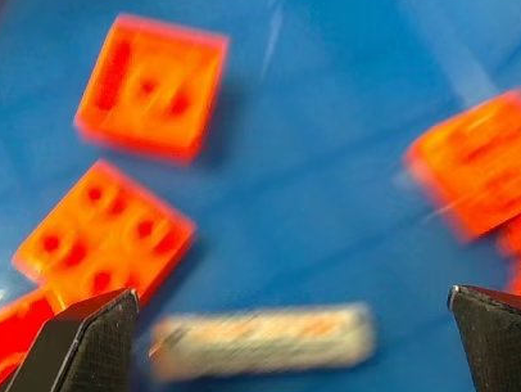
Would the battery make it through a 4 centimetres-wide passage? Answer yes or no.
yes
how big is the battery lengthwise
approximately 5.6 centimetres
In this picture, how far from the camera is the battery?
approximately 12.4 centimetres
